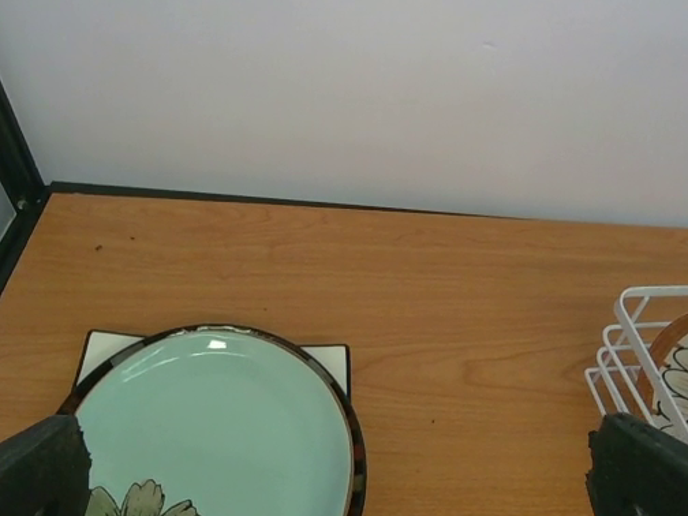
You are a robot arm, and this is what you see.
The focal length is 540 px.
> Is the separation between the surface at [130, 500] and the camera under 7in?
No.
> What distance is there between the surface at [563, 251] and the surface at [292, 123]? No need to be exact.
13in.
> distance from camera to the surface at [563, 251]? No need to be exact.
23in.
> What is the depth value of the surface at [541, 139]? No need to be exact.
22in.
